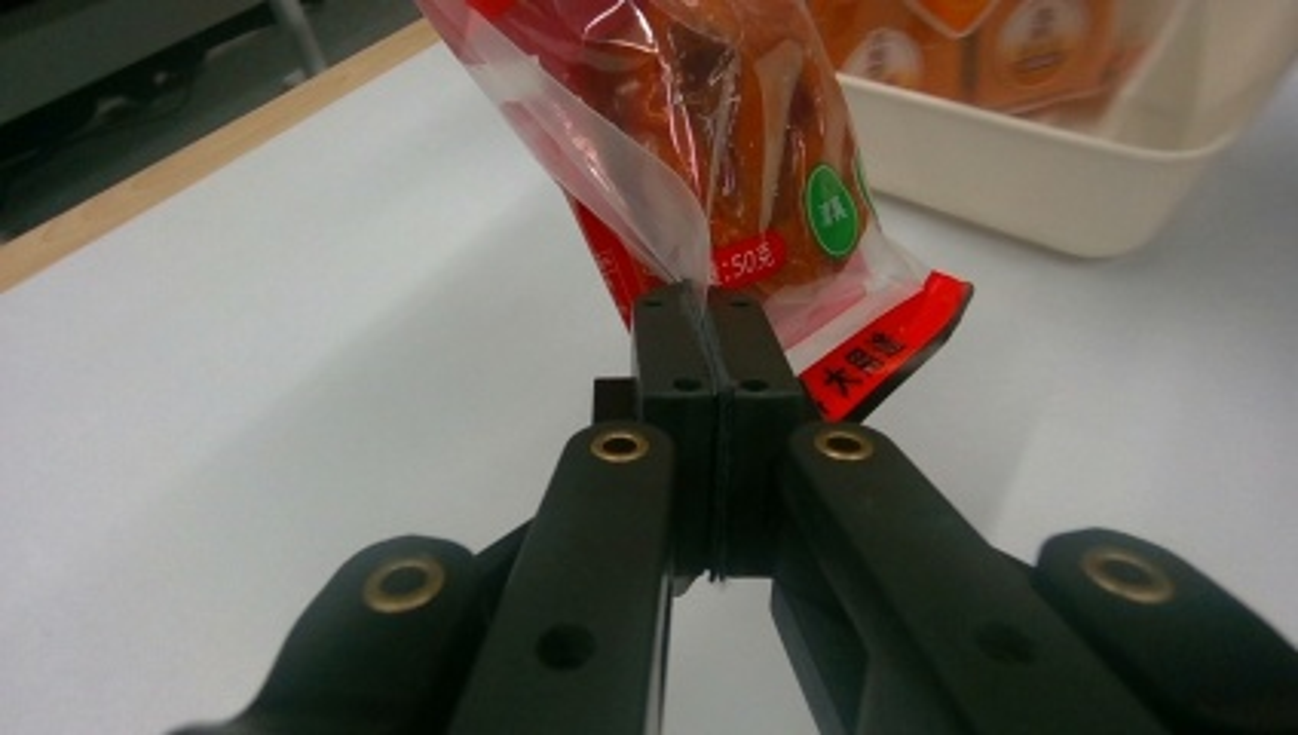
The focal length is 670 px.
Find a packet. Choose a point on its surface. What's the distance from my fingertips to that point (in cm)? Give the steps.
Where the fingertips would meet: at (678, 339), depth ~ 10.8 cm
Packet: at (668, 99), depth ~ 12.5 cm
Forward = object depth - fingertip depth = 12.5 - 10.8 = 1.7 cm
Right of the fingertips ~ -0.1 cm
Down from the fingertips ~ -4.6 cm
Total distance = sqrt(forward**2 + right**2 + down**2) = sqrt(1.7**2 + (-0.1)**2 + (-4.6)**2) = 4.9 cm
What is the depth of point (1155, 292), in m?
0.239
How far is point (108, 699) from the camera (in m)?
0.171
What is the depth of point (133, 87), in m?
1.673
